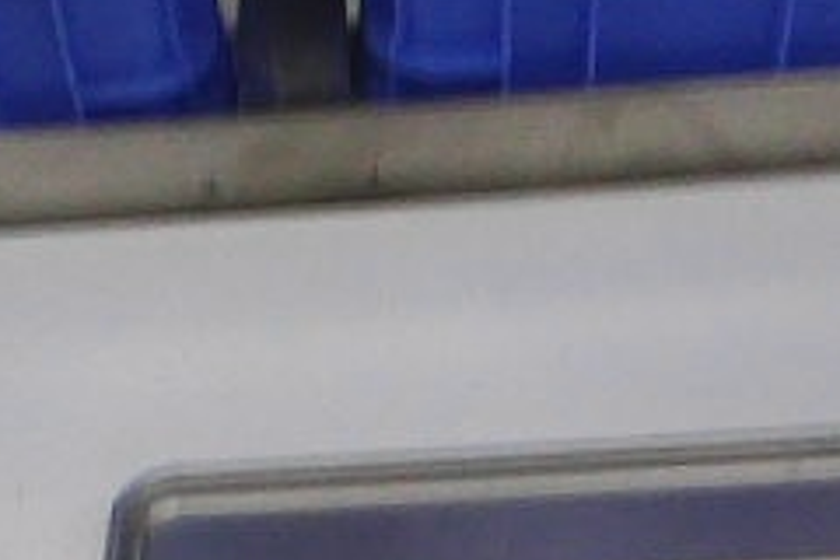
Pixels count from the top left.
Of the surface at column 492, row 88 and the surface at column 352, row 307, the surface at column 492, row 88 is higher.
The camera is 30 centimeters above the work surface.
